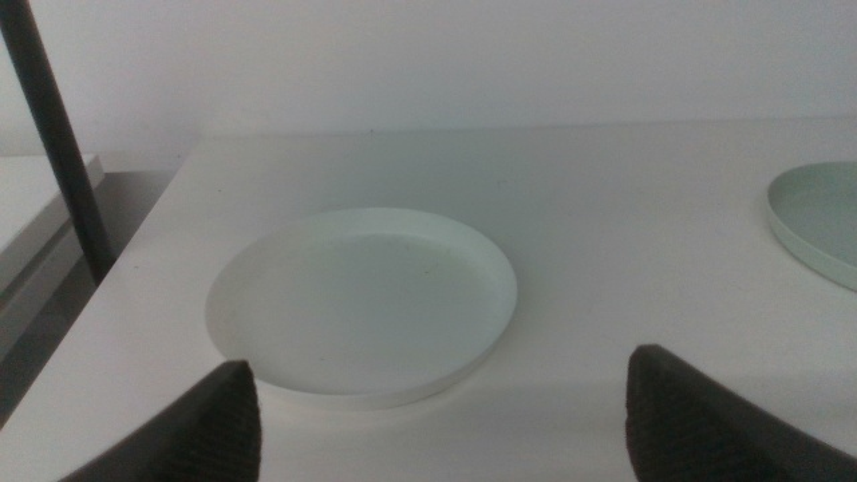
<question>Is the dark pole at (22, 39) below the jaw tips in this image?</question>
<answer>no</answer>
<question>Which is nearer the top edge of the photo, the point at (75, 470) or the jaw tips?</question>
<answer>the jaw tips</answer>
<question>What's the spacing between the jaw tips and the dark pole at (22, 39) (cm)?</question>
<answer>40 centimeters</answer>
